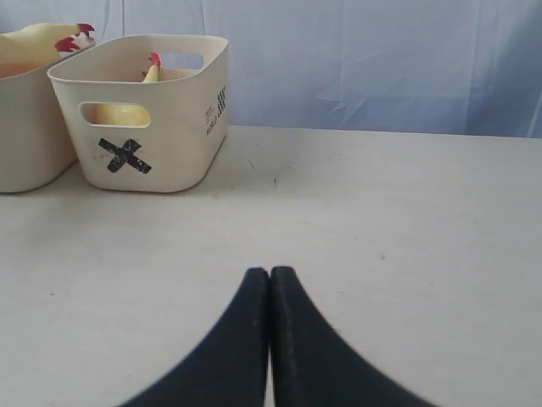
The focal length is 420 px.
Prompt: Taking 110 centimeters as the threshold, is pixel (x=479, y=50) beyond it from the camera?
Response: No.

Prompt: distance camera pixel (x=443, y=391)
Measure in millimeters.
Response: 289 millimeters.

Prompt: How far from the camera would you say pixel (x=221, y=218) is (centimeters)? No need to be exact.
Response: 47 centimeters.

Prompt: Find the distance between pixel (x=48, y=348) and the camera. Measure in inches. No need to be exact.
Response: 13 inches.

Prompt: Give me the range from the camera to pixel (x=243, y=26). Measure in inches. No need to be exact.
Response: 29 inches.

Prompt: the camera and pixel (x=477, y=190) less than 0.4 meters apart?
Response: No.

